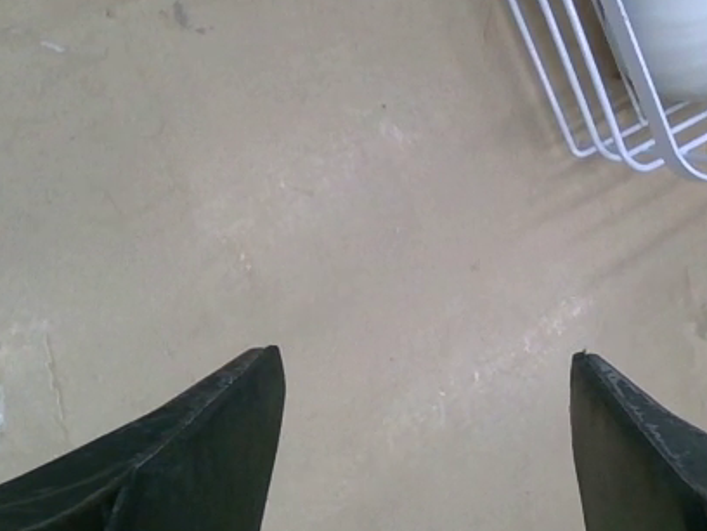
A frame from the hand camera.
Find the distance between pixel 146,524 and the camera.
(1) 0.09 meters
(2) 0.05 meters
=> (1)
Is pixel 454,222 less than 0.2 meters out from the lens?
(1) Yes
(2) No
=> (2)
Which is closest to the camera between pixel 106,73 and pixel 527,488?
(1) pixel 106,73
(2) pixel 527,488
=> (1)
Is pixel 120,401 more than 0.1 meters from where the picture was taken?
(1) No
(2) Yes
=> (2)
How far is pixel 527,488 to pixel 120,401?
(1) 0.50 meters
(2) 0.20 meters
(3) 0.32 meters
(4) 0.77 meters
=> (2)
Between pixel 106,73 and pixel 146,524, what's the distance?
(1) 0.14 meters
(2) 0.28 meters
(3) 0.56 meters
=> (2)
